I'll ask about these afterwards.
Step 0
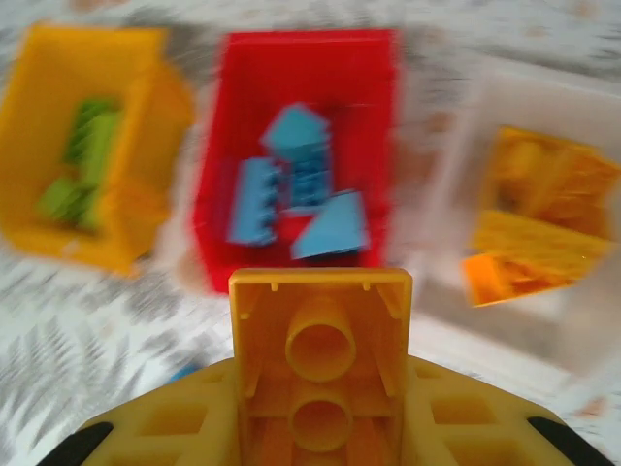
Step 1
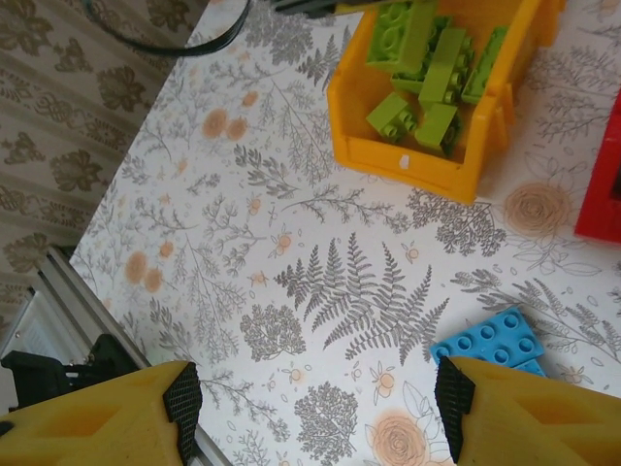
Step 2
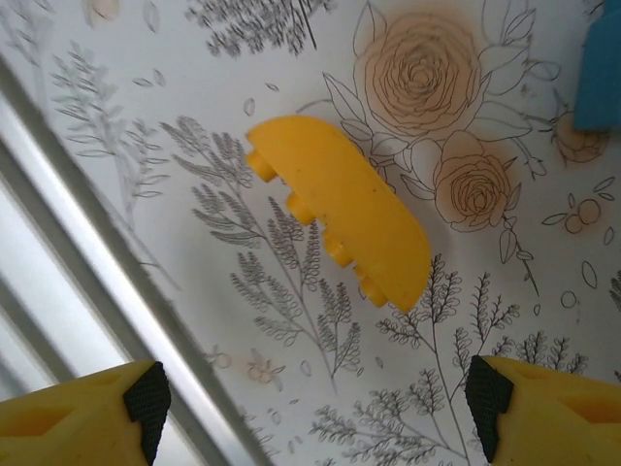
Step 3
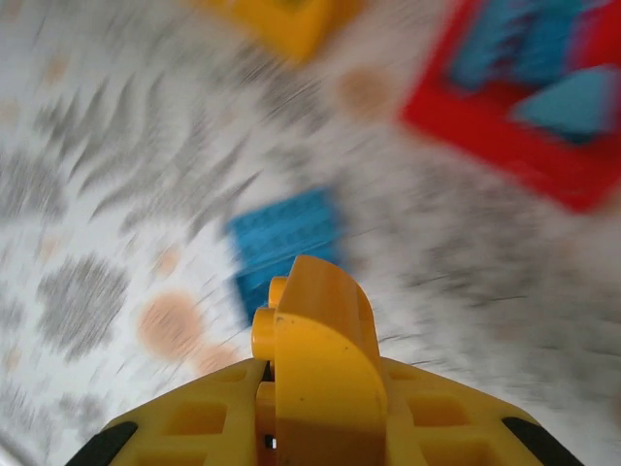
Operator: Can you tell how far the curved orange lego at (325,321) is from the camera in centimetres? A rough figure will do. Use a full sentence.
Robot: In camera coordinates, the curved orange lego at (325,321) has a depth of 6 cm.
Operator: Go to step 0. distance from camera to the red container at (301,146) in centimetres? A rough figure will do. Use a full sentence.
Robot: The red container at (301,146) sits 26 cm from the camera.
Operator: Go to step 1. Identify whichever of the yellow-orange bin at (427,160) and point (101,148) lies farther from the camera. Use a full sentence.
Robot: Checking the yellow-orange bin at (427,160) against point (101,148), the farther from the camera turns out to be point (101,148).
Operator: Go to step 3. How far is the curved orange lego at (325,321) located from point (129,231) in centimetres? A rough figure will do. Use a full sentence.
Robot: From the curved orange lego at (325,321) to point (129,231) it is 22 cm.
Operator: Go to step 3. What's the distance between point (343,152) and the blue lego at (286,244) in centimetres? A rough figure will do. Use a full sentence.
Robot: From point (343,152) to the blue lego at (286,244) it is 7 cm.
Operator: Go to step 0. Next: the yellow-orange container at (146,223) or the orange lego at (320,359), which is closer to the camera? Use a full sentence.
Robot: For the yellow-orange container at (146,223) versus the orange lego at (320,359), closer to the camera is the orange lego.
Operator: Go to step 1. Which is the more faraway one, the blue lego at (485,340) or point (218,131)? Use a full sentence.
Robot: Depth comparison of the blue lego at (485,340) and point (218,131): the farther is point (218,131).
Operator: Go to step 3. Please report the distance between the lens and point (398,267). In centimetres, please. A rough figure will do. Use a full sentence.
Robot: The depth of point (398,267) is 24 cm.
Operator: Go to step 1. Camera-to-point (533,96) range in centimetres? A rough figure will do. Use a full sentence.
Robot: Point (533,96) sits 29 cm from the camera.
